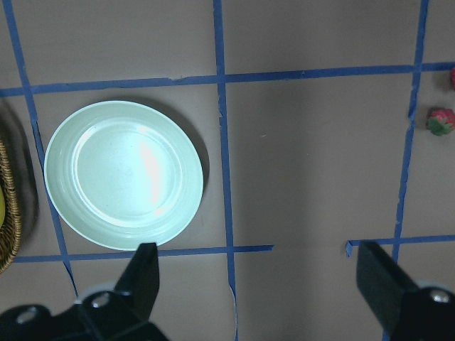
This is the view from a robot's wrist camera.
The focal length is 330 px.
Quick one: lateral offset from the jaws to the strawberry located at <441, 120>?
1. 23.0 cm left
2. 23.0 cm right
2
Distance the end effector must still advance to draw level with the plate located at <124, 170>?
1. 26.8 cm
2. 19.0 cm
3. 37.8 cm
1
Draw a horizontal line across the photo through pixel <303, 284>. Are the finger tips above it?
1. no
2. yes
2
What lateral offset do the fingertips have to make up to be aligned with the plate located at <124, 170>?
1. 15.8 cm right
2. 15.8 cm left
2
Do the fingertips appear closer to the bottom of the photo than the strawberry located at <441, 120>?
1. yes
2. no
1
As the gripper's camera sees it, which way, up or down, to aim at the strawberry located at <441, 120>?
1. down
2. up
2
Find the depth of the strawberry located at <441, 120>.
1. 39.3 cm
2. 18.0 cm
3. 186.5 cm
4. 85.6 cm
1
